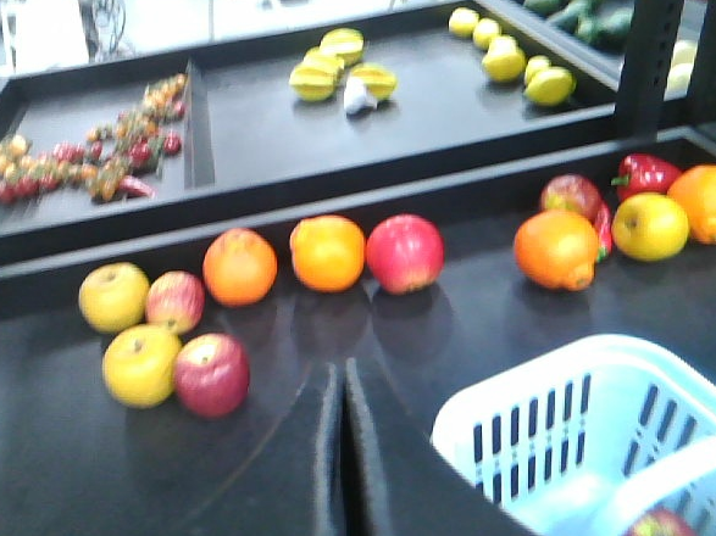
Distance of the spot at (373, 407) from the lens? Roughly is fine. approx. 97 millimeters
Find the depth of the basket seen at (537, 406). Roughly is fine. approx. 484 millimeters
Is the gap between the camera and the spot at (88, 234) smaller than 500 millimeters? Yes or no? no
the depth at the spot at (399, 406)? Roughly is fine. approx. 99 millimeters
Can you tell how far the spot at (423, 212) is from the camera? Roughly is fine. approx. 833 millimeters
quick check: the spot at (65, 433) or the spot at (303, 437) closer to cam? the spot at (303, 437)
